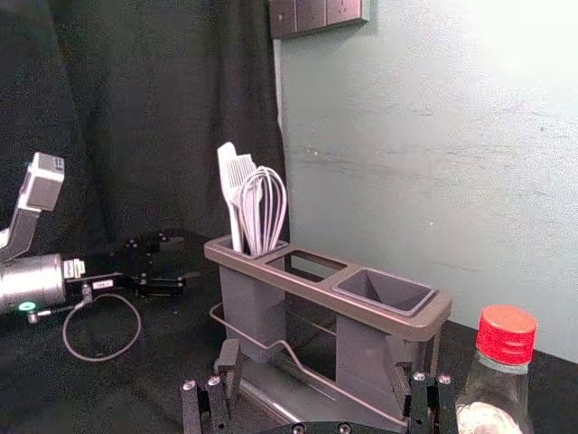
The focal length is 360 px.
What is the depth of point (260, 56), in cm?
92.4
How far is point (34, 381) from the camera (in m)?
0.416
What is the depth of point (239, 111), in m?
0.947
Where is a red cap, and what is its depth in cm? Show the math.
Location: (507, 334)
Edges: (501, 363), (511, 306)
Size in pixels = sqrt((511 - 501)^2 + (363 - 306)^2) = 58 px
Real size: about 3.5 cm
Depth = focal length * real size / size in pixels = 360 * 3.5 / 58 = 21.7 cm
